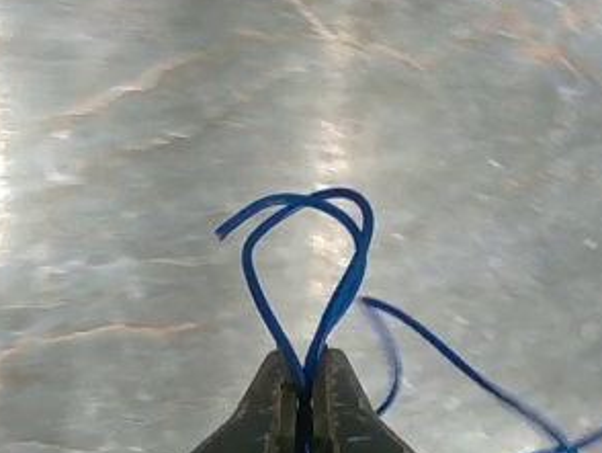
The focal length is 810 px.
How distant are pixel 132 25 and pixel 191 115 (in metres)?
0.036

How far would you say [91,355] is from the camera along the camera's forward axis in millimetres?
311

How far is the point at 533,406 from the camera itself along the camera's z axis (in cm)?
37.0

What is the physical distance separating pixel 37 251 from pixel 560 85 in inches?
8.10

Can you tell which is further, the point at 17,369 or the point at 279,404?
the point at 17,369

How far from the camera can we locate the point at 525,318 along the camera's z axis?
34.9cm

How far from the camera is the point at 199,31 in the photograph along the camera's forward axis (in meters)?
0.274

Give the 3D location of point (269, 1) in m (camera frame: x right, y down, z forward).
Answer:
(-0.011, -0.076, 0.276)

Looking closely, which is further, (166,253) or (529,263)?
(529,263)

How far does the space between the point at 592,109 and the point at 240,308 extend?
160 mm

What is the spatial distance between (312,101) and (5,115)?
0.345 ft

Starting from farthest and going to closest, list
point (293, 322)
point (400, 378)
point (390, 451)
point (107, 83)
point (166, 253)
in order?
point (400, 378) > point (293, 322) > point (166, 253) > point (107, 83) > point (390, 451)

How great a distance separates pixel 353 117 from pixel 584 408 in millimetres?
190

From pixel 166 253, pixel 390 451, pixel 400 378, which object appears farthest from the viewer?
pixel 400 378

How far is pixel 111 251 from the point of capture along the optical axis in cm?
29.7

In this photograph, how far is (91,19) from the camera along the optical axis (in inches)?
10.47

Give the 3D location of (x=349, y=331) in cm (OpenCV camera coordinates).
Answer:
(2.0, 4.4, 33.2)

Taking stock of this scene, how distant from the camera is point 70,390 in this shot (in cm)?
31.5

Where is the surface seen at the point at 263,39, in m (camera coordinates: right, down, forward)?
(-0.013, -0.064, 0.280)

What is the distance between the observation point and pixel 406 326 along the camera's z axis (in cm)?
33.8

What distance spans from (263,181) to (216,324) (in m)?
0.062

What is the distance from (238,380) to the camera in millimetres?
330

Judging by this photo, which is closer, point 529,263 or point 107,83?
point 107,83
